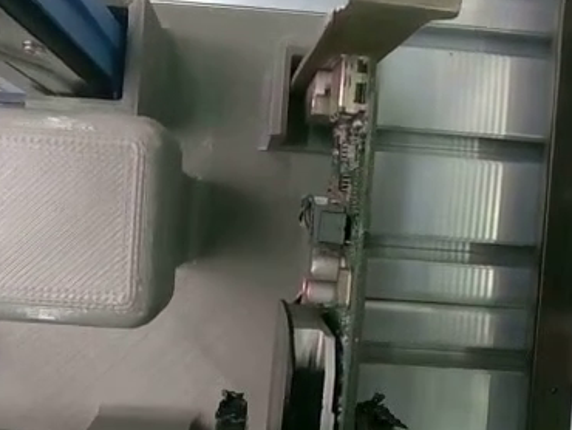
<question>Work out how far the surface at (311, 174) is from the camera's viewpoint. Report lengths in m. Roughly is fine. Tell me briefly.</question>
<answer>The distance from the camera to the surface at (311, 174) is 0.22 m.</answer>
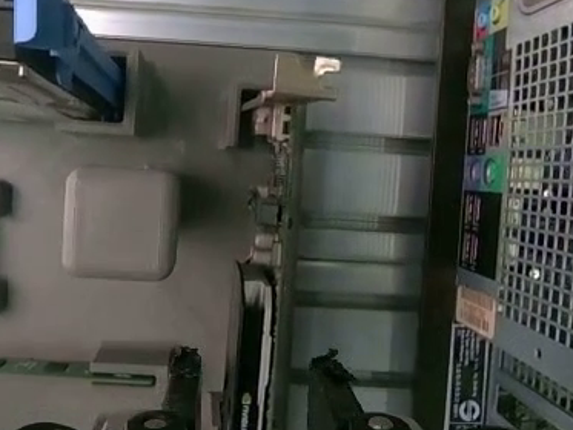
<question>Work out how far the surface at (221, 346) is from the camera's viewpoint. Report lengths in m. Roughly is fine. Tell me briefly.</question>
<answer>The distance from the camera to the surface at (221, 346) is 0.30 m.</answer>
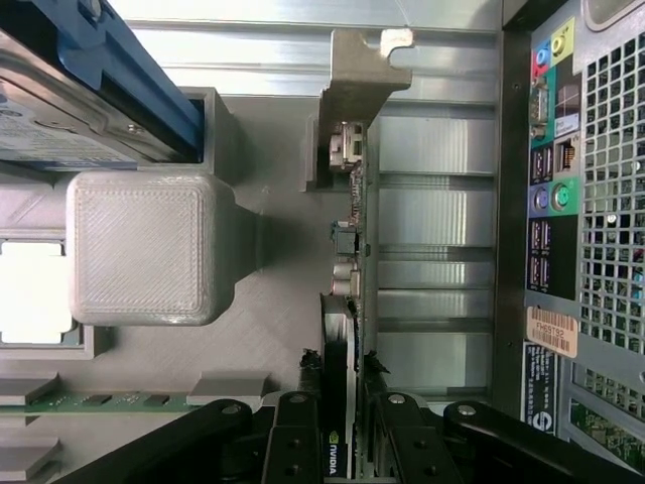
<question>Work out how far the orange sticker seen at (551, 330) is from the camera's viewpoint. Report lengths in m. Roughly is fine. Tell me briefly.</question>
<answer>The distance from the camera to the orange sticker seen at (551, 330) is 0.18 m.</answer>
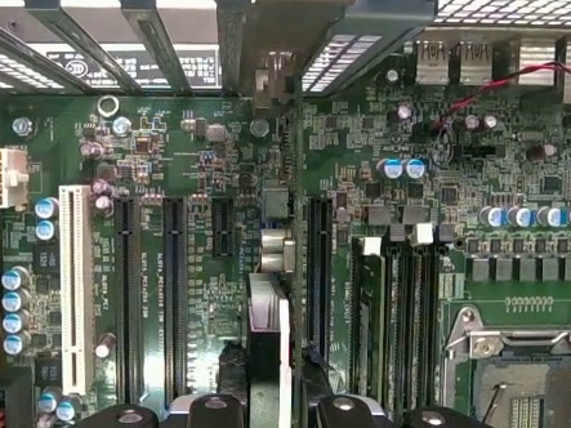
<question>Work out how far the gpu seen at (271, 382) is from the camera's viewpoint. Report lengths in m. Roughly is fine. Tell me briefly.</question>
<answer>The distance from the camera to the gpu seen at (271, 382) is 0.13 m.</answer>
